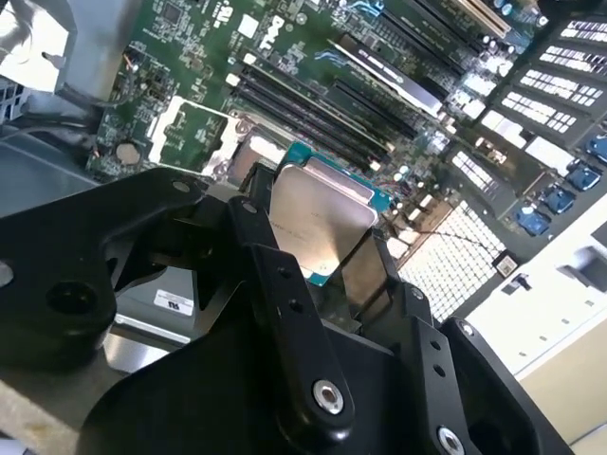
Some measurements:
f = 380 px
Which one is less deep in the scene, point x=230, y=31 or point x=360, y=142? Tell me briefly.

Point x=230, y=31 sits closer.

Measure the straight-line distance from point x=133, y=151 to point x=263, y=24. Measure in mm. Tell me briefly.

Close to 158 millimeters.

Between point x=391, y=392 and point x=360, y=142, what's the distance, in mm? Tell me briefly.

roughly 288 millimeters

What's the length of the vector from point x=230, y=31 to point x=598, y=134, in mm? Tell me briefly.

Looks like 269 millimeters.

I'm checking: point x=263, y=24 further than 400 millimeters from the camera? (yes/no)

no

